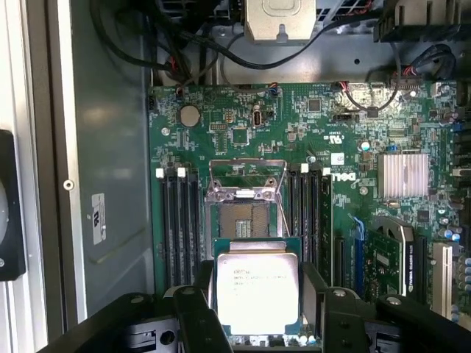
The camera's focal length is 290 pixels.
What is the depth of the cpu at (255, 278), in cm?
13.2
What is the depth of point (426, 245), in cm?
28.4
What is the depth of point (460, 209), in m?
0.291
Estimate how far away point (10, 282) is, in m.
0.317
